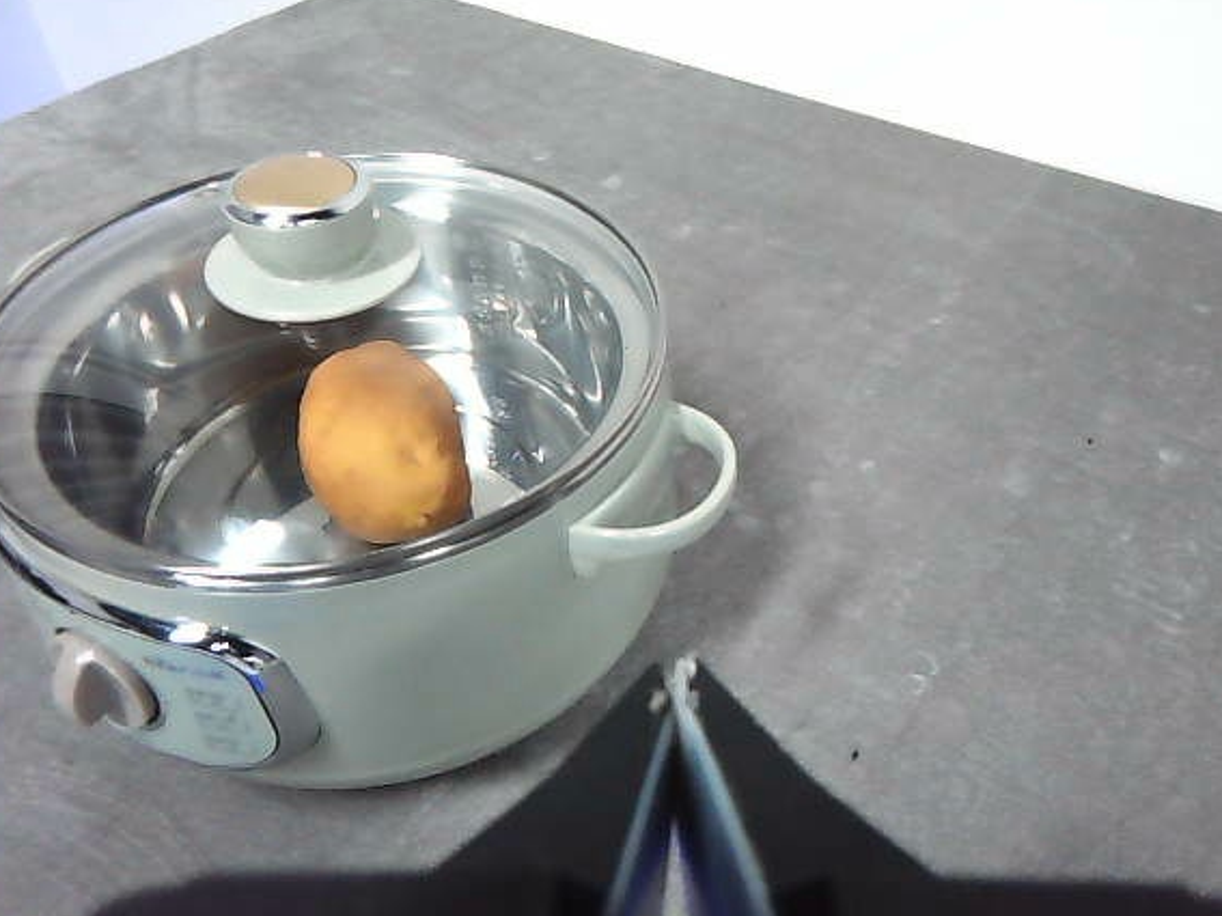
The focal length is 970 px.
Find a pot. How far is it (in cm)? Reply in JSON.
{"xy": [235, 636], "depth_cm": 28.5}
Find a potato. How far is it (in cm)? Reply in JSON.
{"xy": [384, 464], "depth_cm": 36.3}
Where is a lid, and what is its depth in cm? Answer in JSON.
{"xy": [134, 404], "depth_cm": 39.8}
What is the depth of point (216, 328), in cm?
42.2
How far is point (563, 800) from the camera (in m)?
0.091
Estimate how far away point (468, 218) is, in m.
0.419
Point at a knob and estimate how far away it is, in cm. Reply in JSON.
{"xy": [95, 686], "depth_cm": 30.1}
